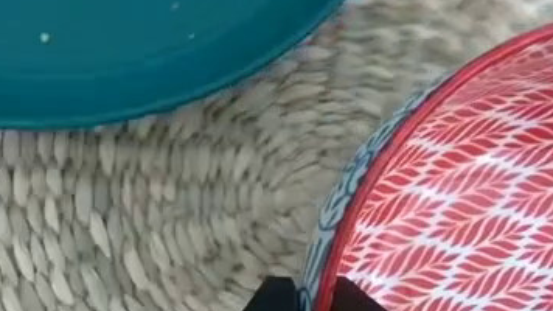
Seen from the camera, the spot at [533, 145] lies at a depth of 11.3 cm.
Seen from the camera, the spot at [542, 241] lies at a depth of 11.4 cm.
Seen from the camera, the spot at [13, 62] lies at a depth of 13.4 cm.
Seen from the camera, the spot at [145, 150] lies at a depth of 14.2 cm.
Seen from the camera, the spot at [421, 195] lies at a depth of 10.8 cm.
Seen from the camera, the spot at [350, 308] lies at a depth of 8.5 cm.
